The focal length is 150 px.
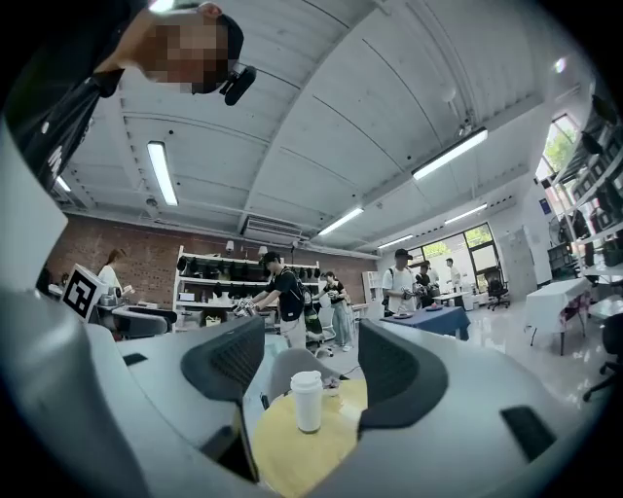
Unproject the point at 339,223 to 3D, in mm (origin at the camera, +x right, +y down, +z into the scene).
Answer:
(603, -491, 2956)

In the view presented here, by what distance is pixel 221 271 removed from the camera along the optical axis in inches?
101.42

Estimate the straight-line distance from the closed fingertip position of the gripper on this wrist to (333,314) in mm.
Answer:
3135

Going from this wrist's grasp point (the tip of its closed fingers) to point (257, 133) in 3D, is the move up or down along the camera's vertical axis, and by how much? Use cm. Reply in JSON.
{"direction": "up", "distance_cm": 143.0}

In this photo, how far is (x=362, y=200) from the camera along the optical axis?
2.807 meters

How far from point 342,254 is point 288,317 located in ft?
11.988

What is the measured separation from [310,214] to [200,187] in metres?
2.312

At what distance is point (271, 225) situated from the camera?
3220mm

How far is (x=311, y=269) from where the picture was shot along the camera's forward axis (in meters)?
3.621

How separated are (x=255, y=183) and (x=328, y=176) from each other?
1.155 meters

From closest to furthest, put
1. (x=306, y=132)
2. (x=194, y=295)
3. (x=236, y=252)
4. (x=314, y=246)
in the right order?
(x=306, y=132) < (x=194, y=295) < (x=236, y=252) < (x=314, y=246)

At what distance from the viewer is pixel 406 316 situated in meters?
1.394

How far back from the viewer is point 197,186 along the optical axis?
211.6 cm

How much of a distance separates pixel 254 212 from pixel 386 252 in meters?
5.113

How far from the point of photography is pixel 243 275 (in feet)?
9.076

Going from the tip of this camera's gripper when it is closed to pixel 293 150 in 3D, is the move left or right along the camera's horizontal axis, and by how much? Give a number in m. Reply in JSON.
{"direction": "left", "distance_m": 0.209}

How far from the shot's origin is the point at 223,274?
2.582 meters

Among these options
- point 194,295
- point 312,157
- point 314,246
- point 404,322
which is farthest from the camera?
point 314,246

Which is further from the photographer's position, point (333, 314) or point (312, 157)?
point (333, 314)

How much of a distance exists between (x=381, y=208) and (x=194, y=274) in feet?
13.740

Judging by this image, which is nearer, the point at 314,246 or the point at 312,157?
the point at 312,157

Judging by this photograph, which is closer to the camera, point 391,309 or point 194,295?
point 391,309

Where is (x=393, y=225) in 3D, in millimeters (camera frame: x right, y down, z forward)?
(2490, -655, 4003)

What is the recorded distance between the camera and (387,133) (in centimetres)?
148.9

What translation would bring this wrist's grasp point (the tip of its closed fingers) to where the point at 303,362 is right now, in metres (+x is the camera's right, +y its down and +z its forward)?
(-0.037, 0.737, 0.754)

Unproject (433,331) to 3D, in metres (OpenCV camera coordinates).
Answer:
(1.224, 0.831, 1.084)

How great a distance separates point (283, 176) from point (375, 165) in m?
1.462
